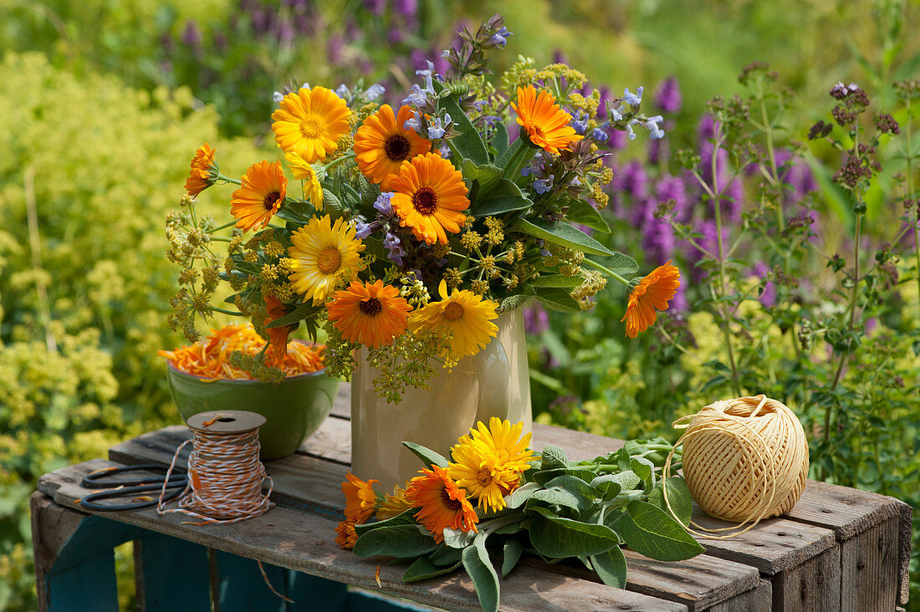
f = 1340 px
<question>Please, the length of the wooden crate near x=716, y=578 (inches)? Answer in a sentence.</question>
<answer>In the real world, the longest dimension of the wooden crate near x=716, y=578 is about 19.9in.</answer>
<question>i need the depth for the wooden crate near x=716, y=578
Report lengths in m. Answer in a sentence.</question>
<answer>In this image, the depth of the wooden crate near x=716, y=578 is roughly 0.719m.</answer>
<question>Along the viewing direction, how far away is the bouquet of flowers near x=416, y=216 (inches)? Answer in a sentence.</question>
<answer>The bouquet of flowers near x=416, y=216 is at a depth of 27.6in.</answer>
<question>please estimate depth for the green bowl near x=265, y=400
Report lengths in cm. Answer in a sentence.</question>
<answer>The green bowl near x=265, y=400 appears at a camera distance of 86.3cm.</answer>
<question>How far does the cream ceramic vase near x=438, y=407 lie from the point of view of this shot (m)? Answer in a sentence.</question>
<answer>The camera is separated from the cream ceramic vase near x=438, y=407 by 0.774m.</answer>
